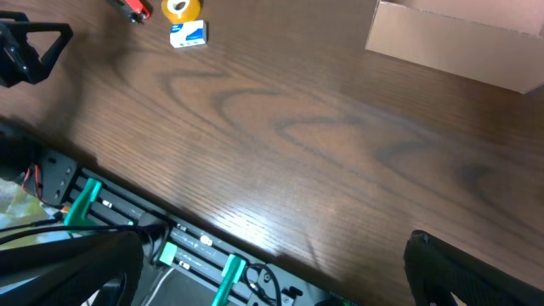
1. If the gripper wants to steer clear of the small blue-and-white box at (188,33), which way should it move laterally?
right
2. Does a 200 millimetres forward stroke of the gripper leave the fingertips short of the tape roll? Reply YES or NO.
YES
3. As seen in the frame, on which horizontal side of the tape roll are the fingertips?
right
